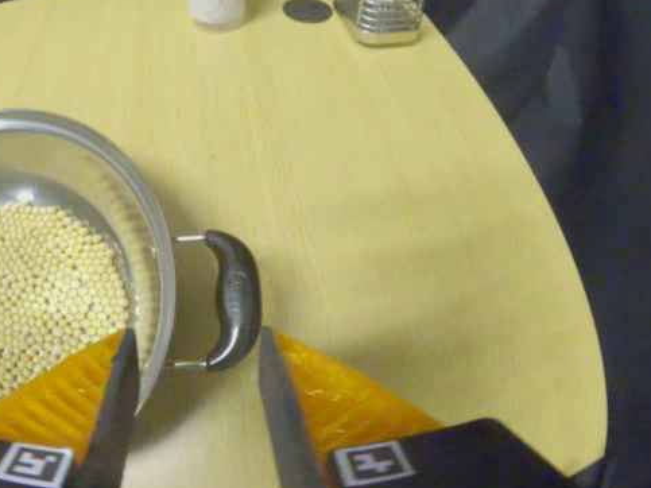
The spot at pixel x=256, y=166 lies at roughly 323 mm from the camera.
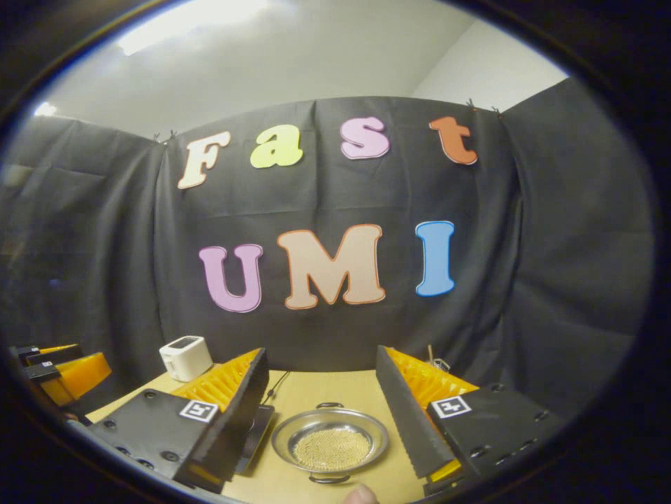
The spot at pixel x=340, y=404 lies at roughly 539 mm from the camera.
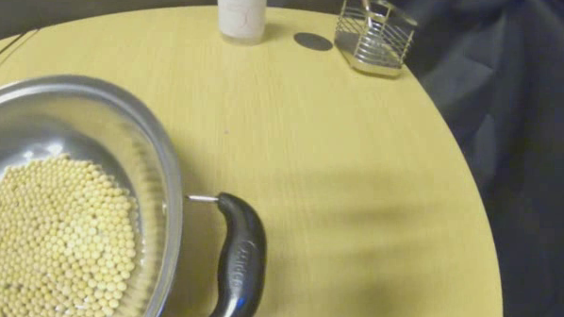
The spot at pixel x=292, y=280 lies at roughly 197 mm from the camera.
